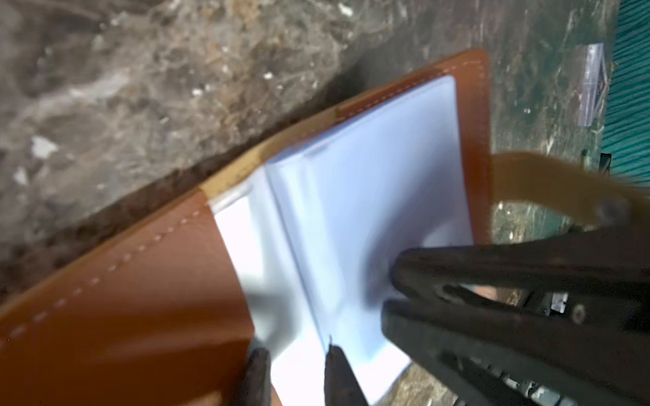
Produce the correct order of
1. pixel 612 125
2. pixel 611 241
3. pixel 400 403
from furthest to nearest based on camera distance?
1. pixel 612 125
2. pixel 400 403
3. pixel 611 241

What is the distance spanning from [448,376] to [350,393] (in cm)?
4.3

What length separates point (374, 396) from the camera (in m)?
0.136

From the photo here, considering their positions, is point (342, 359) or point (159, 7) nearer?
point (159, 7)

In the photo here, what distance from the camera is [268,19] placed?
82 millimetres

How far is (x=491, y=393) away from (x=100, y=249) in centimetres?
10.7

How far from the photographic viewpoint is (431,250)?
0.372ft

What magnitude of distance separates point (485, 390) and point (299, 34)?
4.17 inches

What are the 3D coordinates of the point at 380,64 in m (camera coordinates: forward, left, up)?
(0.118, -0.019, 0.045)

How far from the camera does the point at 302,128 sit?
0.093 meters

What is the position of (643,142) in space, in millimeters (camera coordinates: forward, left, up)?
(527, -444, 84)

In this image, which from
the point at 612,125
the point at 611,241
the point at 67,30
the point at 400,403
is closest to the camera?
the point at 67,30

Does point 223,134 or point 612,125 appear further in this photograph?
point 612,125

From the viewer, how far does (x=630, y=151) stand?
0.540 meters

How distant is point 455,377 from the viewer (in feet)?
0.356

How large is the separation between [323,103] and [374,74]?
0.026 metres

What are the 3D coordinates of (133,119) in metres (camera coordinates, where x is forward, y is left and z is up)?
(0.064, 0.038, 0.015)

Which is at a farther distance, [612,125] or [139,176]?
[612,125]

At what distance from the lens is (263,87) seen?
0.279ft

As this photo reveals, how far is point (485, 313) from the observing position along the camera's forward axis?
0.095 meters

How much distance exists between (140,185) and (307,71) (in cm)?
5.3

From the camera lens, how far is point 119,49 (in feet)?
0.196

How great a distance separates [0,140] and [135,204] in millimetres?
24
